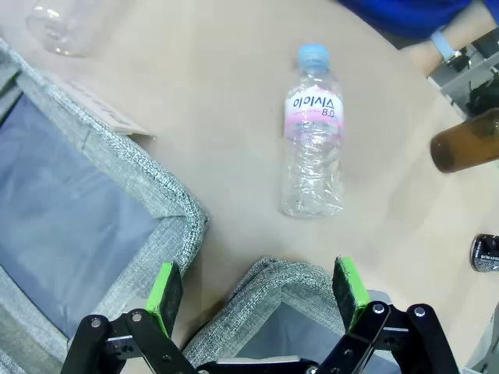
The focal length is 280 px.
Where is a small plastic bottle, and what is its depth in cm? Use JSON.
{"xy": [313, 190], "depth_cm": 22.9}
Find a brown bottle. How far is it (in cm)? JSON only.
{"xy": [468, 144], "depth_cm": 24.8}
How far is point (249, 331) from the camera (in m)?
0.240
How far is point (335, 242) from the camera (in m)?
0.274
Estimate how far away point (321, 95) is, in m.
0.235
